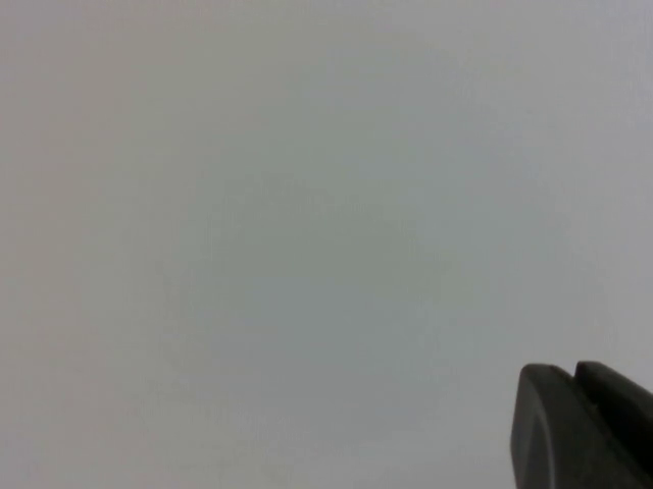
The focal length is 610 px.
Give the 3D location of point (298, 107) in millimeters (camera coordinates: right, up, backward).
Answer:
(-10, 59, -249)

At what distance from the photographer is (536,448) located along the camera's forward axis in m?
0.096

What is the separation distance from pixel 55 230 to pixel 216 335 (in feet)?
0.260

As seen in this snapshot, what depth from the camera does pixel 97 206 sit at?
25.5 centimetres

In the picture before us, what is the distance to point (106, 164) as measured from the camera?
0.251 metres

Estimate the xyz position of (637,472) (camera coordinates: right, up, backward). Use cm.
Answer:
(3.8, -2.7, -7.5)

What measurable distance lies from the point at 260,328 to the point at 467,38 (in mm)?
147

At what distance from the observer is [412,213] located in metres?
0.258

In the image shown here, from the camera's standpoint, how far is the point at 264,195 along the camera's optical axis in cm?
25.6

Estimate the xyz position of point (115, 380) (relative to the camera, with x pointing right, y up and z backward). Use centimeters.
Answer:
(-9.0, -5.6, -27.1)

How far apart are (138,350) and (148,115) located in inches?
3.95

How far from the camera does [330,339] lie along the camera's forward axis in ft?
0.877

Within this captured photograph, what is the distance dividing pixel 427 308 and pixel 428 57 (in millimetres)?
104

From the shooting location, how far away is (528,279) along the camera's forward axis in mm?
263

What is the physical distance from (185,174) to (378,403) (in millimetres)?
130

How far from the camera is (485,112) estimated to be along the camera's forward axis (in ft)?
0.823

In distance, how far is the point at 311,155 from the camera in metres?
0.253

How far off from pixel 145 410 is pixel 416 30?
0.198 metres
